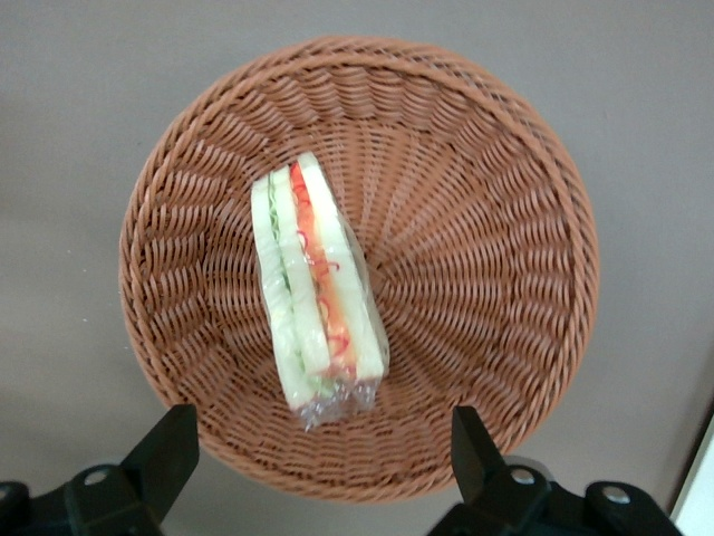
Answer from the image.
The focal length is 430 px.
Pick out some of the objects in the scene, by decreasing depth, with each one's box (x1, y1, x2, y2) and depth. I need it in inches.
1. brown wicker basket: [119, 37, 598, 502], 11.5 in
2. wrapped sandwich: [251, 153, 388, 428], 7.9 in

